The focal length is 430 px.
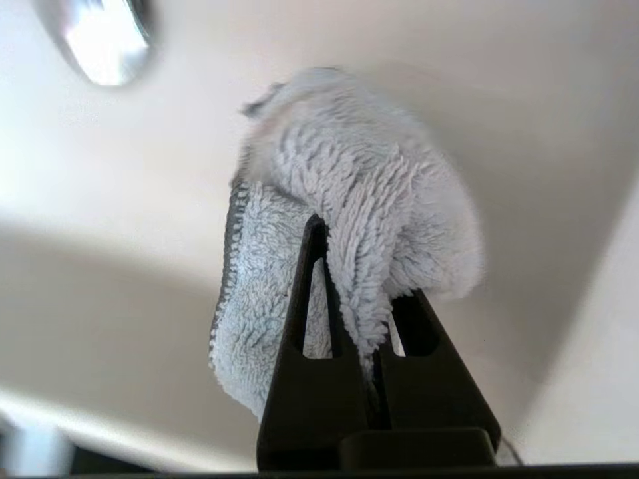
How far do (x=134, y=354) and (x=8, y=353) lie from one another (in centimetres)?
7.5

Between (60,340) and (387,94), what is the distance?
0.250 metres

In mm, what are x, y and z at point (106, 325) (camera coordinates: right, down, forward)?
(-138, 56, 275)

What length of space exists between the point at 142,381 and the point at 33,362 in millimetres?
69

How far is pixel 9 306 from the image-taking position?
27.3cm

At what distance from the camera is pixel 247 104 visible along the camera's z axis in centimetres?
26.9

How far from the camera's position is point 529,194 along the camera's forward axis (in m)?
0.222

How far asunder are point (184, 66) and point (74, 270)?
0.158 meters

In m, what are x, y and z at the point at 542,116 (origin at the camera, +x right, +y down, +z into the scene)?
(0.111, -0.061, 0.213)

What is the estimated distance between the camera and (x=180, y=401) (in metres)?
0.243

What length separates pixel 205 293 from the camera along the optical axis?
292mm

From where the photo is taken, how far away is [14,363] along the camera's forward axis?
9.85 inches

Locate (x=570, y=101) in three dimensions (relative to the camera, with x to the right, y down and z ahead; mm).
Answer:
(121, -67, 206)

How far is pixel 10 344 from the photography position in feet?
0.848

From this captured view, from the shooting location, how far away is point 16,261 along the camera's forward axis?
293mm

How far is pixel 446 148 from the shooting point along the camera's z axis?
0.773ft

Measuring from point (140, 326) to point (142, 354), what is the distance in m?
0.021
